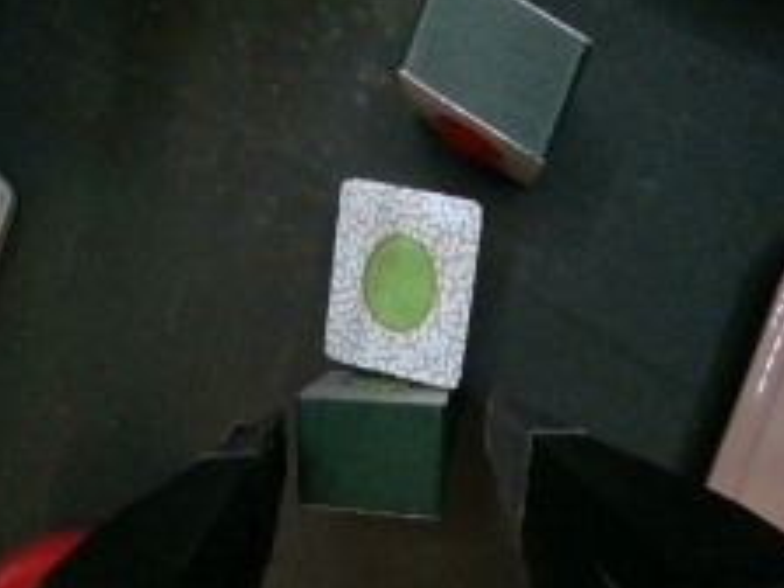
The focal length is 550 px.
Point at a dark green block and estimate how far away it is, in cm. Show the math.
Location: (369, 442)
Endpoints: (299, 444), (446, 444)
Size in the image = 446 - 299 = 147 px
Real size ≈ 3.5 cm
Depth = focal length × real size / size in the image = 550 × 3.5 / 147 = 13.1 cm
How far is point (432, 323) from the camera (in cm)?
13.6
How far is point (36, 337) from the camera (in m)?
0.190
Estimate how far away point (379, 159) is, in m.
0.159
